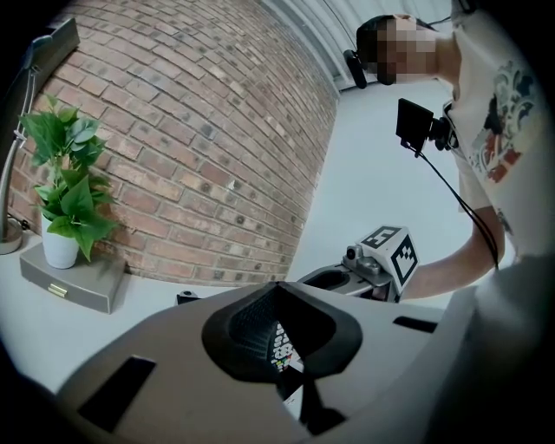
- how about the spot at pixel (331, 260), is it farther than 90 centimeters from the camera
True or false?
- False
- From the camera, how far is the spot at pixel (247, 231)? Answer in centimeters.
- Approx. 54.7 centimeters
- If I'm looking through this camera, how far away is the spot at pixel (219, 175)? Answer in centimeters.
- Approx. 43.0 centimeters
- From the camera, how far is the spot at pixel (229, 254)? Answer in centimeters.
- Approx. 50.2 centimeters
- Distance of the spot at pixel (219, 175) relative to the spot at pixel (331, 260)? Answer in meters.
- Approx. 0.674 meters
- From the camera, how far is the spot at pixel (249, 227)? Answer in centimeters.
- Approx. 54.9 centimeters
